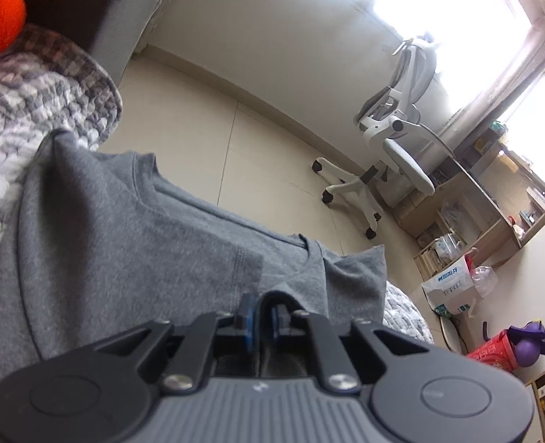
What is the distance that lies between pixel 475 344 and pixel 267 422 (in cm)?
195.9

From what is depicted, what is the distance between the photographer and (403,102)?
114.2cm

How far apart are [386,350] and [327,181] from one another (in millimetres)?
1680

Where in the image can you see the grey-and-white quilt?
(8, 120)

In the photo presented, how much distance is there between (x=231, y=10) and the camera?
1.370 metres

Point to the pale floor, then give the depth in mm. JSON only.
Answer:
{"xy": [248, 150], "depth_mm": 1354}

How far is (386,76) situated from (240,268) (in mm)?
2038

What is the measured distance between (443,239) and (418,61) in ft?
3.790

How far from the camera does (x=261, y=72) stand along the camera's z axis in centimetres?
167.1

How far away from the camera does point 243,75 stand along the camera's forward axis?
166.9 cm

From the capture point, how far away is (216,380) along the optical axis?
0.191 ft

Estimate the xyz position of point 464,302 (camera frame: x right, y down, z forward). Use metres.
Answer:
(1.174, 0.472, 1.356)

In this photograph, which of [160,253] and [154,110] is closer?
[160,253]

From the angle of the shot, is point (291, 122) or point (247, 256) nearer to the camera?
point (247, 256)

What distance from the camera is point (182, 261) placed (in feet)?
0.533

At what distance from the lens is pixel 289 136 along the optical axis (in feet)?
6.053

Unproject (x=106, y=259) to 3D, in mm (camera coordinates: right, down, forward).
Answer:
(-85, 19, 125)

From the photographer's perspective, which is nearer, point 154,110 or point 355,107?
point 154,110

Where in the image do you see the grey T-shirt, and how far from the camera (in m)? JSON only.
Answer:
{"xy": [113, 255], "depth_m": 0.131}

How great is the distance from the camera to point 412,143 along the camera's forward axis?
6.308 ft
